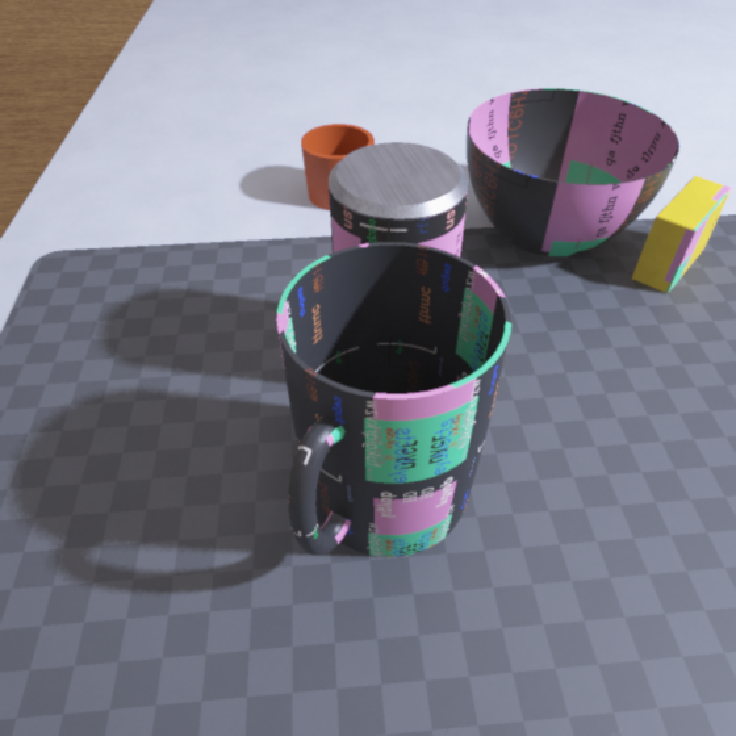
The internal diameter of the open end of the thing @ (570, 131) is 13.6 centimeters.
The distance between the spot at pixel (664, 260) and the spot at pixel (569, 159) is 13.0 centimeters.
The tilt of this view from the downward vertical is 43 degrees.
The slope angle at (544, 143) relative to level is 67 degrees.
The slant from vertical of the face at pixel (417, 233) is 0 degrees.
